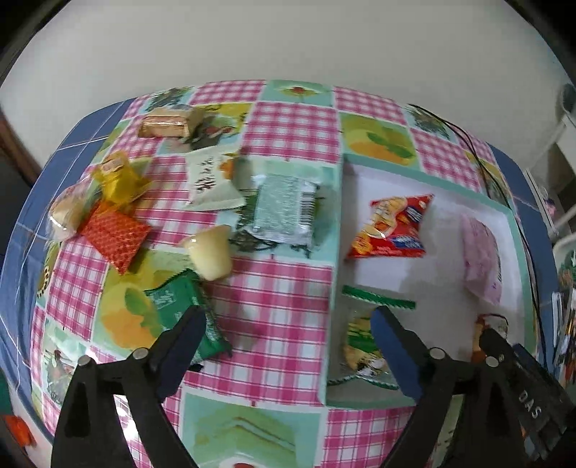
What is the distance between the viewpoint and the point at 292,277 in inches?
7.41

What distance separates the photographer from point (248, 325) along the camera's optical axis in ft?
0.559

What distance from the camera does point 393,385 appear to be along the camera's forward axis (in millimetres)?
142

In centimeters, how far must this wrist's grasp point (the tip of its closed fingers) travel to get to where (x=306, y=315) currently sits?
5.2

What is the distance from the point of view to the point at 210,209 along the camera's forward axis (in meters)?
0.203

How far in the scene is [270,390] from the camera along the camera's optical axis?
0.149 m

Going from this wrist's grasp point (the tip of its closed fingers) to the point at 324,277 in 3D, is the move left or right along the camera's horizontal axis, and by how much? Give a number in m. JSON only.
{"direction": "right", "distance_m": 0.033}

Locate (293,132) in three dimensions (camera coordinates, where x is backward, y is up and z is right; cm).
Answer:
(-25.7, 14.7, 0.8)

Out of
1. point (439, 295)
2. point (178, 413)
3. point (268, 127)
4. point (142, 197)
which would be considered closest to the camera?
point (178, 413)

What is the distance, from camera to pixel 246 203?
0.217m

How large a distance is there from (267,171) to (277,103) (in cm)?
14.1

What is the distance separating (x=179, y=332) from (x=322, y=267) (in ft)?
0.450

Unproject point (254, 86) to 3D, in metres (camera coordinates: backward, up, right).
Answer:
(-0.306, 0.276, -0.056)

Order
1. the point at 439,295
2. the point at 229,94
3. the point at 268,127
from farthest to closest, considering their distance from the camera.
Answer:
the point at 229,94
the point at 268,127
the point at 439,295

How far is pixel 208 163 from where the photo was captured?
0.705 feet

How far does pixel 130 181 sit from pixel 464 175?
452 millimetres

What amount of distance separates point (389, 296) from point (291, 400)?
12.2 centimetres

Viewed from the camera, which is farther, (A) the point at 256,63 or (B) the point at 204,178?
(A) the point at 256,63

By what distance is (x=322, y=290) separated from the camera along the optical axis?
0.603 ft

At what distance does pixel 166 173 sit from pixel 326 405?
287 mm

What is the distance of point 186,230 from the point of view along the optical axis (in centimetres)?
20.4

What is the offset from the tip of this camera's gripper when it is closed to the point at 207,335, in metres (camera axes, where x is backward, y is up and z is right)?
(-0.010, -0.028, -0.056)

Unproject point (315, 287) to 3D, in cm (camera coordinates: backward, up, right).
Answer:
(-18.5, -3.4, 2.4)

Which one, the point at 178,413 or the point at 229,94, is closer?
the point at 178,413

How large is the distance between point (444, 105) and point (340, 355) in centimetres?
48.5

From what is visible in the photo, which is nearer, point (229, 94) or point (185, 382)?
point (185, 382)

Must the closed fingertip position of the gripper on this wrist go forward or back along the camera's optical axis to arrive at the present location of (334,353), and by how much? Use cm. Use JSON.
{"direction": "forward", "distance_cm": 2.6}
